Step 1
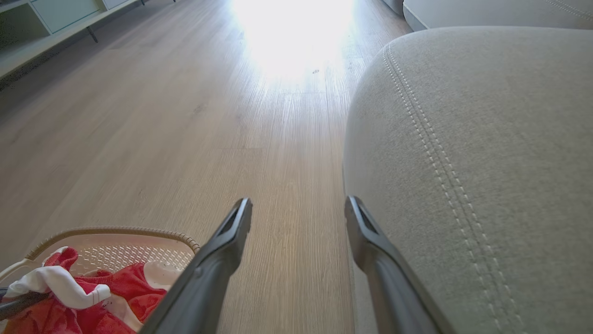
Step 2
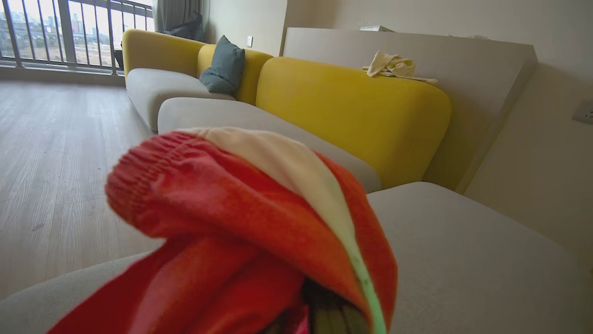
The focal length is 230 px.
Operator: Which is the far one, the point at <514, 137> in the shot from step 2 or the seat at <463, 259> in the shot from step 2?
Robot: In terms of distance to the camera, between the point at <514, 137> in the shot from step 2 and the seat at <463, 259> in the shot from step 2 the larger belongs to the point at <514, 137> in the shot from step 2.
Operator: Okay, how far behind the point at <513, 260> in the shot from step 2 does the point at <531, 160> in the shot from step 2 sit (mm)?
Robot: Behind the point at <513, 260> in the shot from step 2, at a greater camera distance, sits the point at <531, 160> in the shot from step 2, by 520 mm.
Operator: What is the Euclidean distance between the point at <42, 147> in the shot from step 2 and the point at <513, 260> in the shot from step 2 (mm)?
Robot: Going straight from the point at <42, 147> in the shot from step 2 to the point at <513, 260> in the shot from step 2 covers 1920 mm.
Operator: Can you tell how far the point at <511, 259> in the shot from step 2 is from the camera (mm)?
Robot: The point at <511, 259> in the shot from step 2 lies at roughly 416 mm from the camera.
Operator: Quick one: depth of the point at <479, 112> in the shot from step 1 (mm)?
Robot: From where the picture was taken, the point at <479, 112> in the shot from step 1 is about 173 mm away.
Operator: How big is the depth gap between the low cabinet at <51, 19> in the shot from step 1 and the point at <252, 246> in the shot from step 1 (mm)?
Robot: The camera's distance to the low cabinet at <51, 19> in the shot from step 1 is greater than its distance to the point at <252, 246> in the shot from step 1 by 542 mm.
